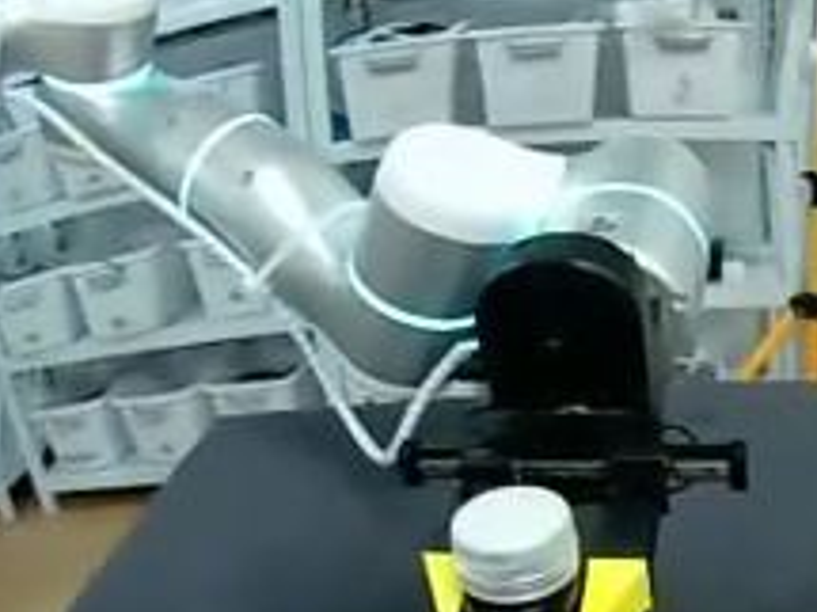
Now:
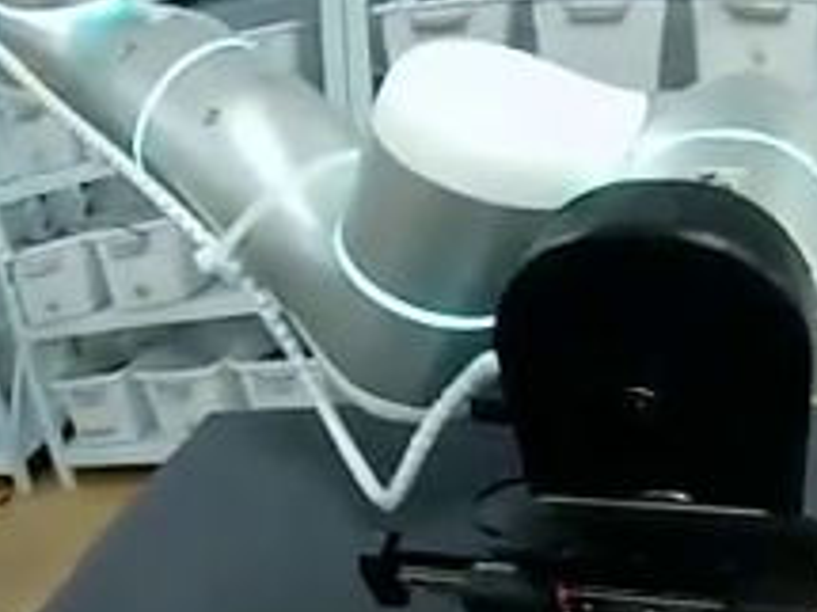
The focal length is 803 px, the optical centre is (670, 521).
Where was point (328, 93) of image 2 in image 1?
[291, 129]
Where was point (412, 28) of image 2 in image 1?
[367, 70]
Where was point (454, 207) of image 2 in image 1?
[435, 245]
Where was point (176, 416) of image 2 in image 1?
[153, 438]
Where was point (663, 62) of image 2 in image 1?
[596, 93]
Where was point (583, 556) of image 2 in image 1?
[528, 442]
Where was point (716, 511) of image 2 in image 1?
[602, 415]
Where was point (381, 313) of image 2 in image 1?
[386, 321]
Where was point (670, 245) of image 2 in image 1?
[565, 270]
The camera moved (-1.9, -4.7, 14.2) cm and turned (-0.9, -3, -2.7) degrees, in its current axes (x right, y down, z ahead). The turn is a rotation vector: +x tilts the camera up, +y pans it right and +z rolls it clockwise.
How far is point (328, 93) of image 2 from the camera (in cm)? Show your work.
In image 1: (291, 129)
Lens distortion: too large to triangulate
Depth ~ 144.2 cm
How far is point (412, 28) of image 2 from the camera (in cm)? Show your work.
In image 1: (367, 70)
Lens distortion: too large to triangulate
Depth ~ 136.8 cm
